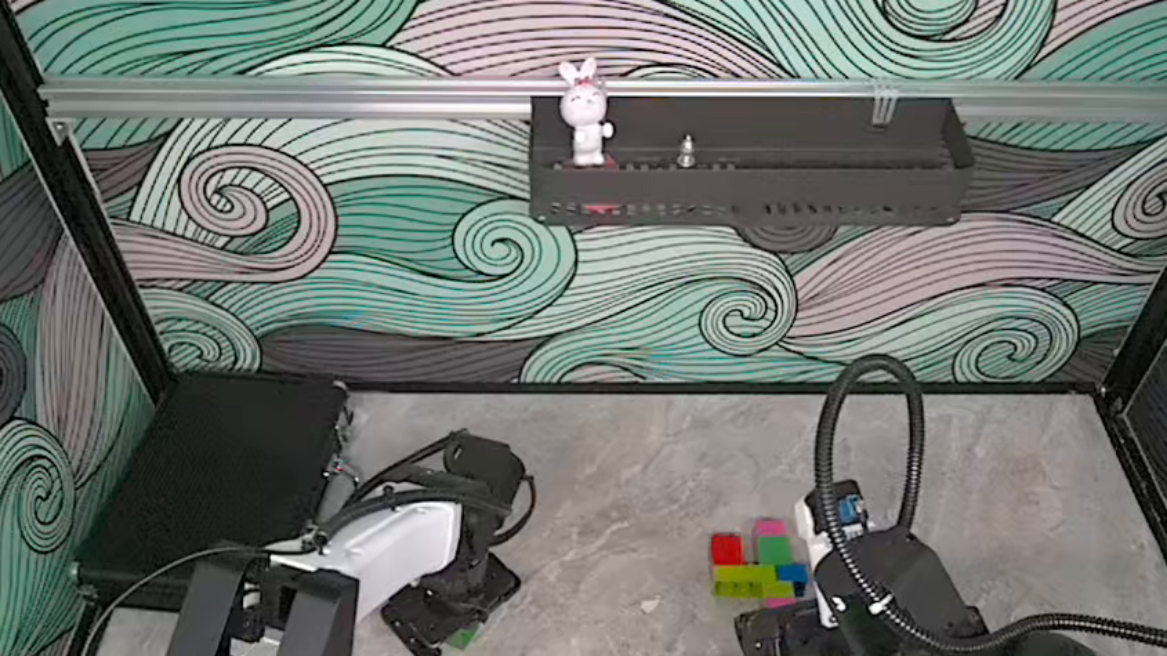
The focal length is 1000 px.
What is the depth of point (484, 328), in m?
1.211
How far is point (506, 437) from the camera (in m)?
1.187
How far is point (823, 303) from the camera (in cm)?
119.0
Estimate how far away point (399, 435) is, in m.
1.192
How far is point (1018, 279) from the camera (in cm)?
117.7
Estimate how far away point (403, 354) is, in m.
1.232
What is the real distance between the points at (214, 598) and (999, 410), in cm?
97.4
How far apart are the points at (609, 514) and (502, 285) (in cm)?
29.6
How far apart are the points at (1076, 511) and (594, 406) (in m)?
0.562
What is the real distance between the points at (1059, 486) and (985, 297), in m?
0.235
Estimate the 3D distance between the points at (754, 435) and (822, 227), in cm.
25.2
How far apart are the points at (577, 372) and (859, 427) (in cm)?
35.1
